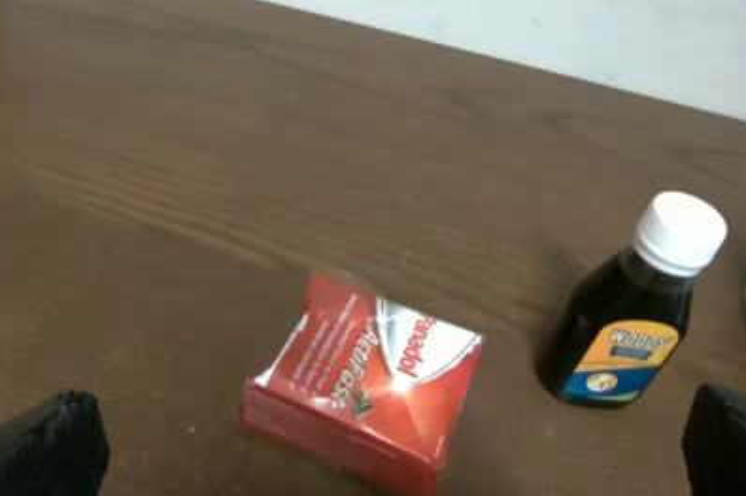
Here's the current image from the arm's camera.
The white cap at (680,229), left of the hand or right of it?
Right.
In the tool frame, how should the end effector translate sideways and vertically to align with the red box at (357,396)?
1 centimeter to the left, 10 centimeters down.
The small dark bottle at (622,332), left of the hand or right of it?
Right.
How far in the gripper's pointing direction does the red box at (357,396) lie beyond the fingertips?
11 centimeters.
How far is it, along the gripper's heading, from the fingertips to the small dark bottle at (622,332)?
14 centimeters.
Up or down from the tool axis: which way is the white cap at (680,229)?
Down.
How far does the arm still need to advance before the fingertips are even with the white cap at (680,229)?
13 centimeters.
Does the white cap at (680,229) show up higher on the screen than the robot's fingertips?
Yes.
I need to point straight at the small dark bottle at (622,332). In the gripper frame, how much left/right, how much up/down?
10 centimeters to the right, 9 centimeters down.
